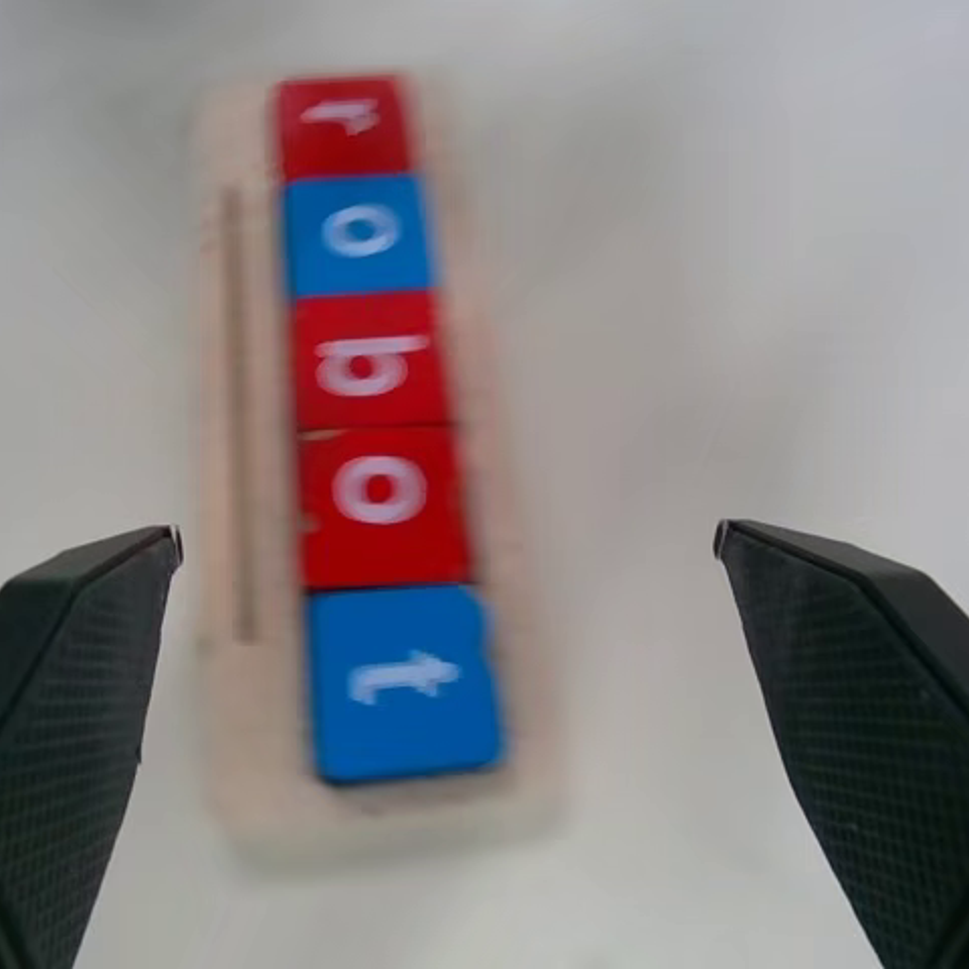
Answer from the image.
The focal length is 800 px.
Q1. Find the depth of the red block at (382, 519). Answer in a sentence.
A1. The depth is 5.6 in.

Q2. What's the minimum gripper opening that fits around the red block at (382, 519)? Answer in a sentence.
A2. That'd be about 1.1 in.

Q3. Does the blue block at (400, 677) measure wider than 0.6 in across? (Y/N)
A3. Y.

